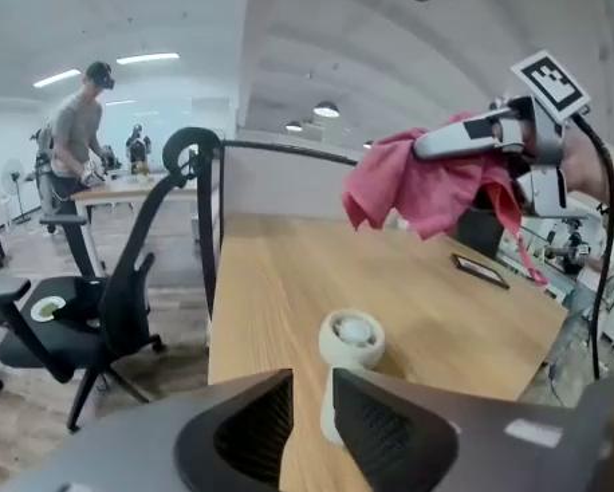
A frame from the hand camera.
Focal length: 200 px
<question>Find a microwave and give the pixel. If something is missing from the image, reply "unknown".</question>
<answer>unknown</answer>
